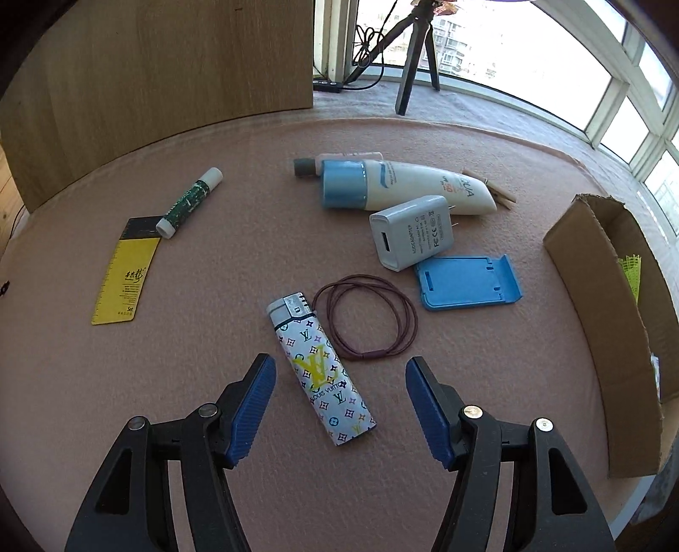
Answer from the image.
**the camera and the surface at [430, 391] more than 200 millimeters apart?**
No.

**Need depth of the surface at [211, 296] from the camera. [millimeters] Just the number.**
148

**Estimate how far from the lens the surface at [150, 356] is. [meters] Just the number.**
0.126

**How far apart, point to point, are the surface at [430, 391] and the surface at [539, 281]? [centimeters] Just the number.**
16.1

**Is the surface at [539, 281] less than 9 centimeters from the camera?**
No.

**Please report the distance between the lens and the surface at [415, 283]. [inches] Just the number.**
6.3

